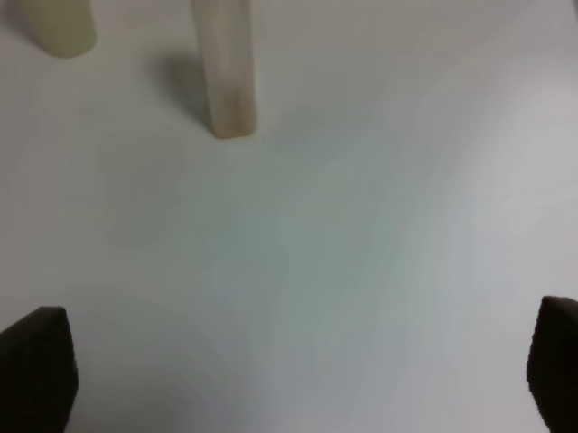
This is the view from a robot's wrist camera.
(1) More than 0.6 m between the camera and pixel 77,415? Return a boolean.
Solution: false
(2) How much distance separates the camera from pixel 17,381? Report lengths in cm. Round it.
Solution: It's 9 cm away.
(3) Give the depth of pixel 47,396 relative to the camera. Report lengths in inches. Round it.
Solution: Maybe 4 in.
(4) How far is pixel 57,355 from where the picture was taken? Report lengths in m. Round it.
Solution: Maybe 0.11 m.
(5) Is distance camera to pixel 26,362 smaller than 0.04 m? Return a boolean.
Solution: false
